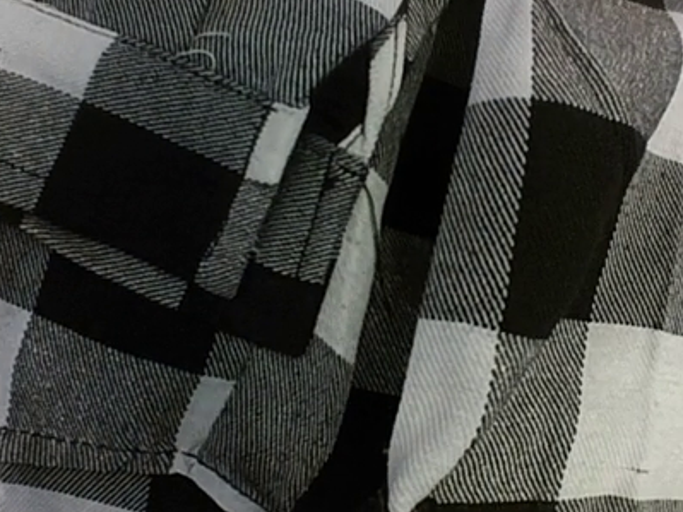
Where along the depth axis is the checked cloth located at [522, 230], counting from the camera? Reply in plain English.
Along the camera's viewing axis, the checked cloth located at [522, 230] is 0.098 m out.
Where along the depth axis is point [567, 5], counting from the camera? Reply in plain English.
Along the camera's viewing axis, point [567, 5] is 0.098 m out.
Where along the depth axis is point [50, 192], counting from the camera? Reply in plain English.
Along the camera's viewing axis, point [50, 192] is 0.105 m out.
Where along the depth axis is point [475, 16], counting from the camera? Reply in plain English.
Along the camera's viewing axis, point [475, 16] is 0.120 m out.
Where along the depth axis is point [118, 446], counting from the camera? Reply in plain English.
Along the camera's viewing axis, point [118, 446] is 0.109 m out.
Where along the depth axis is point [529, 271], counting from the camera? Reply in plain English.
Along the camera's viewing axis, point [529, 271] is 0.099 m out.
